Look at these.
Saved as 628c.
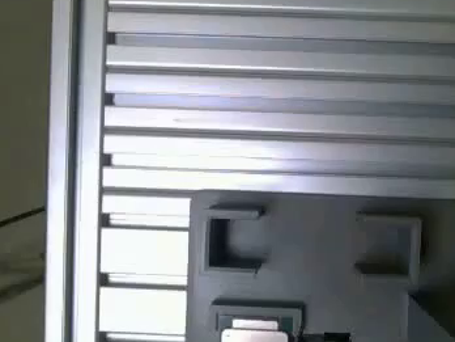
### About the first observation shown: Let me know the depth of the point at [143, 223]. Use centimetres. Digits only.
35.0

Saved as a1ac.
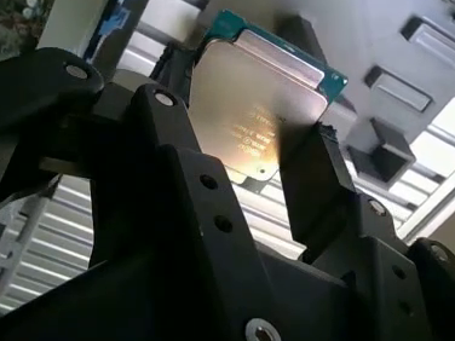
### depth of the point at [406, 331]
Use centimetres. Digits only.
8.1

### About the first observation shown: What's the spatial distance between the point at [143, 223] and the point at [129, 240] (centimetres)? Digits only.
1.4

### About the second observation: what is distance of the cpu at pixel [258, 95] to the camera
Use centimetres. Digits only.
13.9

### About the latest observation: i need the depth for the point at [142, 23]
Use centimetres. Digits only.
36.0

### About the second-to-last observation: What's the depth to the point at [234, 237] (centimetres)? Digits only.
33.4

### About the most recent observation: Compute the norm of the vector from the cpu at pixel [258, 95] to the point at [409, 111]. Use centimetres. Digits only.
30.2

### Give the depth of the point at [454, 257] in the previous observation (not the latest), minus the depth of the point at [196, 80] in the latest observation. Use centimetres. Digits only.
18.1

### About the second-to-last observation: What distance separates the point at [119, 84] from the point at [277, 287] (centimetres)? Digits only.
16.8

